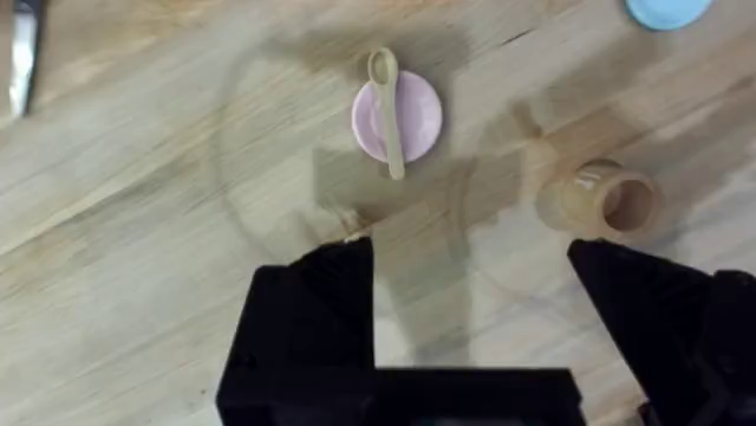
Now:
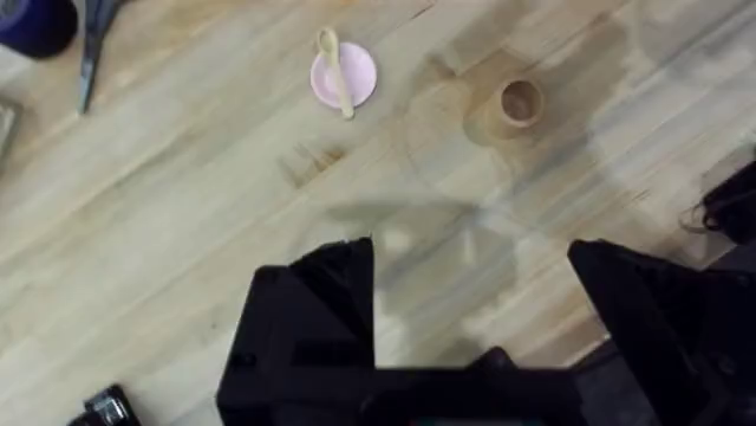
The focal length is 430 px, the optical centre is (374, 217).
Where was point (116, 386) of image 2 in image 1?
out of view
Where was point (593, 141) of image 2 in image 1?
[684, 239]
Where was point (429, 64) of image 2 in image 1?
[511, 114]
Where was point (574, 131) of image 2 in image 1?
[666, 225]
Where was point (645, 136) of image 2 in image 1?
[744, 241]
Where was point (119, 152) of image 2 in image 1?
[80, 175]
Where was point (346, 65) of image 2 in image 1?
[403, 106]
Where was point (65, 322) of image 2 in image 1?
[19, 372]
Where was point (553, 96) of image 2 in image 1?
[654, 178]
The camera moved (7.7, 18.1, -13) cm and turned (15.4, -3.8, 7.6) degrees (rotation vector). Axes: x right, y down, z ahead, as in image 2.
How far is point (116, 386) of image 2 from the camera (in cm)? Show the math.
Same point in image 1: out of view, so can't triangulate
Depth: about 50.8 cm
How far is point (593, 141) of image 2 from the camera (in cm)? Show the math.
Same point in image 1: (684, 239)
Lens distortion: small
Without the rotation = (684, 239) rotated by (-15.4, 3.8, -7.6) degrees = (751, 315)
Disparity in y = 315 - 141 = 174 px
Pixels from centre = 315 - 217 = 98 px
Depth = (focal length * move down - pixels from centre * move ahead) / disparity = (430 * 18.1 - 98 * (-13)) / 174 = (7783 - (-1274)) / 174 = 9057 / 174 = 52.1 cm
